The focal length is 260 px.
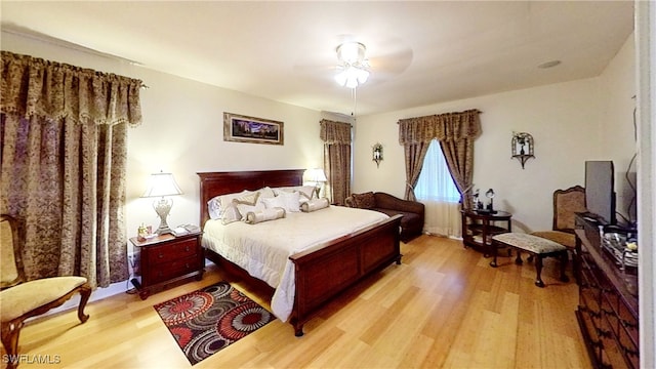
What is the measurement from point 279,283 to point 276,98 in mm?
3017

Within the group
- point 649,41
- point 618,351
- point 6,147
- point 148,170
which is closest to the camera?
point 649,41

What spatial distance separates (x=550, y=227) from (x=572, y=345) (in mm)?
2376

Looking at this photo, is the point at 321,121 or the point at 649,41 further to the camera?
the point at 321,121

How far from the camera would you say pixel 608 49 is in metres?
2.58

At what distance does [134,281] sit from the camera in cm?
283

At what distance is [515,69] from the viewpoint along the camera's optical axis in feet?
10.1

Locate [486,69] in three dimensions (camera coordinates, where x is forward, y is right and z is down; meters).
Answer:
(3.06, 1.86, -1.35)

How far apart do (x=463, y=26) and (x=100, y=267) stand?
400cm

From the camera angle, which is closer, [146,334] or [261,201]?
[146,334]

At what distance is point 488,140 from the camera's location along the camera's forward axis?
13.9 ft

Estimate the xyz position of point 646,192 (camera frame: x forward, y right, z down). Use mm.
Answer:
(430, 524, 13)

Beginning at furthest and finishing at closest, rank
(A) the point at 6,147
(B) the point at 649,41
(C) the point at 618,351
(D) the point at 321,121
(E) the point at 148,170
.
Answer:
(D) the point at 321,121 → (E) the point at 148,170 → (A) the point at 6,147 → (C) the point at 618,351 → (B) the point at 649,41

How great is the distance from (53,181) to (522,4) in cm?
412

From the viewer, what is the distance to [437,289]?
2818 mm

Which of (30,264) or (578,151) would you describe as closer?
(30,264)

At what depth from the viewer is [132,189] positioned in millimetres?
2896

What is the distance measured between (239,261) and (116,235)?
1.31 metres

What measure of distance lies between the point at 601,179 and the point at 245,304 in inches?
134

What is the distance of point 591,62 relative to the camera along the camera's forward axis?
2.88 meters

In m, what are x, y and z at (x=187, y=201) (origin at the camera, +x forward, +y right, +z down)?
(3.34, -1.81, 0.22)

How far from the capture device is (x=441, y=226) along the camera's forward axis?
477 centimetres

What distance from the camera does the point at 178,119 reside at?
3225 mm
